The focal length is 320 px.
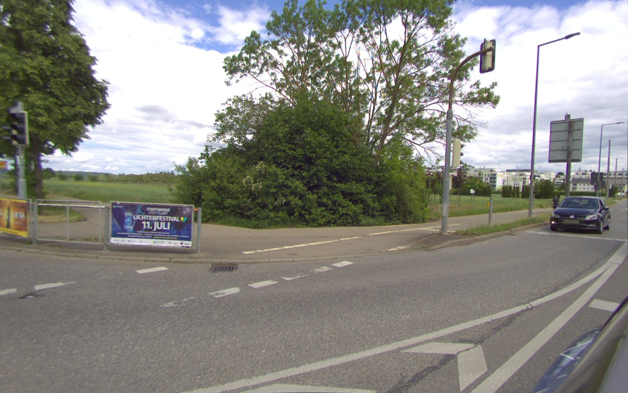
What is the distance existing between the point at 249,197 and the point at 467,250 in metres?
8.87

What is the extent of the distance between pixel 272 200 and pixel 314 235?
11.0 ft

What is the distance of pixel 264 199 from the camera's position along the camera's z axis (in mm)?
13204

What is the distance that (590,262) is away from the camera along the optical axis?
7016 mm

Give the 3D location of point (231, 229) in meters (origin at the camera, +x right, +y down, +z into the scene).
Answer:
(-2.80, 1.25, 11.55)

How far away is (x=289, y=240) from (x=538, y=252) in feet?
21.0

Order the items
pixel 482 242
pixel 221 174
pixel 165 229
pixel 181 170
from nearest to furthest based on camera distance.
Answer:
pixel 165 229
pixel 482 242
pixel 221 174
pixel 181 170

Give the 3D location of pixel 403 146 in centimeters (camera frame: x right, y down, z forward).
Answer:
(565, -267, 1953)

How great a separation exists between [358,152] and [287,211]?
468 cm

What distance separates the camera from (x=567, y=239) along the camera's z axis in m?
10.8

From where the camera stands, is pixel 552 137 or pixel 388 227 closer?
pixel 388 227

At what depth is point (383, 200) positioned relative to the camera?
1607cm

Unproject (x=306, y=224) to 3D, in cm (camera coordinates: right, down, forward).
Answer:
(-14, 130, 1373)

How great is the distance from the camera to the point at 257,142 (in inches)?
628

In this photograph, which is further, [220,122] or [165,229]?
[220,122]

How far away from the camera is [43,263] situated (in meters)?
6.16

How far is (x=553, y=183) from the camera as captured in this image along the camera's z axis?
244ft

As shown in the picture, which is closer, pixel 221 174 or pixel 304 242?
pixel 304 242

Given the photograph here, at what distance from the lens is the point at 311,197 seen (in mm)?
13125

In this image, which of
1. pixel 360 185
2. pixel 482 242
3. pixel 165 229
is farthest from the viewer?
pixel 360 185

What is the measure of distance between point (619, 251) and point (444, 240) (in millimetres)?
4367

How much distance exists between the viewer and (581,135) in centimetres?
2668

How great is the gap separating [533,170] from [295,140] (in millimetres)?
15010
